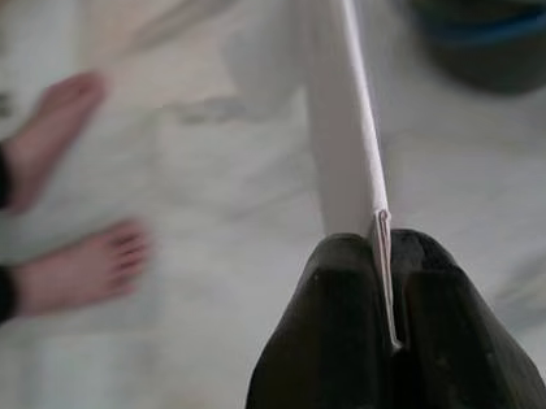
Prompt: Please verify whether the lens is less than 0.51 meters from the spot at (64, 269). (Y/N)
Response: N

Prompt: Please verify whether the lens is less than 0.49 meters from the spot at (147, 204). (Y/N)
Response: N

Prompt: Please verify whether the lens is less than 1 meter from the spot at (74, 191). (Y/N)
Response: Y

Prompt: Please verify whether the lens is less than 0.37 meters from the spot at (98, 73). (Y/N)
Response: N

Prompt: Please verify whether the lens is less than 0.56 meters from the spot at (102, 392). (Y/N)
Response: N

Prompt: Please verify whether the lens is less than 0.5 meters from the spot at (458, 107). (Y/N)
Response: N

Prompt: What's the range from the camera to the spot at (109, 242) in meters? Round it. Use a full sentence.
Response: The spot at (109, 242) appears at a camera distance of 0.81 meters.

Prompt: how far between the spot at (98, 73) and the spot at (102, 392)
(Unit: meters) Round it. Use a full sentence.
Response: The straight-line distance between the spot at (98, 73) and the spot at (102, 392) is 0.49 meters.

